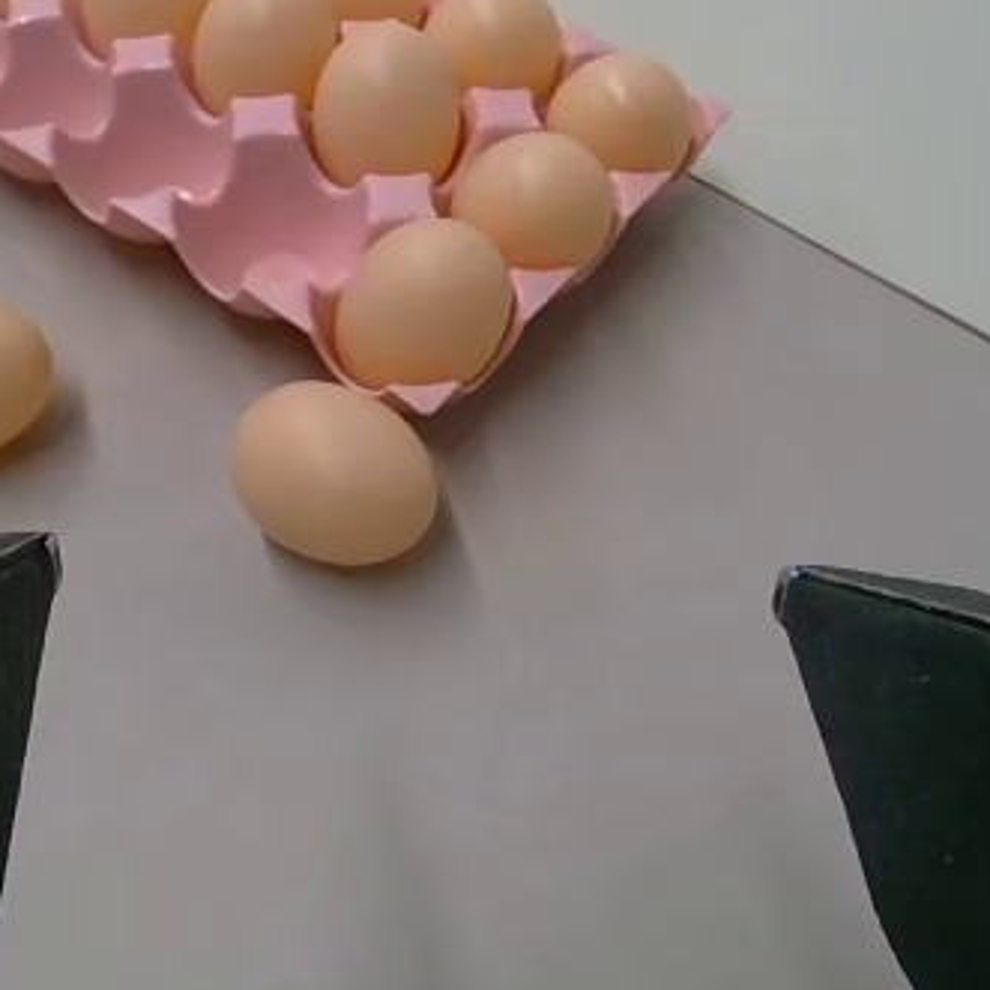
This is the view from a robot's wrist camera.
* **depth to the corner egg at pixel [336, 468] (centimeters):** 25.1
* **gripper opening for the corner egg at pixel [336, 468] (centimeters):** 4.5
